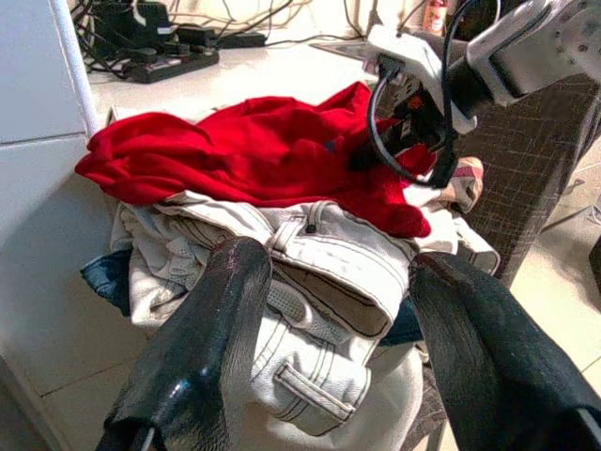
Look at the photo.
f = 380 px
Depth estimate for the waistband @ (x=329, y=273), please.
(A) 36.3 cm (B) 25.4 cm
(B)
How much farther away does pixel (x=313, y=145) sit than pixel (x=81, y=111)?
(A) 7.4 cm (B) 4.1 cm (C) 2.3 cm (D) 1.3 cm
(A)
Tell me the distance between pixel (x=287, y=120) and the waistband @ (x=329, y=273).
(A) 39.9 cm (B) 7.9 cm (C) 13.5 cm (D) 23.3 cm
(D)
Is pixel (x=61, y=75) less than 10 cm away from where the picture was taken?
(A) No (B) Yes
(A)
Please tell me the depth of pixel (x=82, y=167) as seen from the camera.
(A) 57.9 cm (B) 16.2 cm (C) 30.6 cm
(C)
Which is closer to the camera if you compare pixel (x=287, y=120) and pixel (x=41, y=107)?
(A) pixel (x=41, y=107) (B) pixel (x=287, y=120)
(A)
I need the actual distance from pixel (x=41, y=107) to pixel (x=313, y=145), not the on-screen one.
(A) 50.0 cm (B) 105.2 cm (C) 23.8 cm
(C)
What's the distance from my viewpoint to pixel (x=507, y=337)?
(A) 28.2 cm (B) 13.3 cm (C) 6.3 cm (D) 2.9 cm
(C)
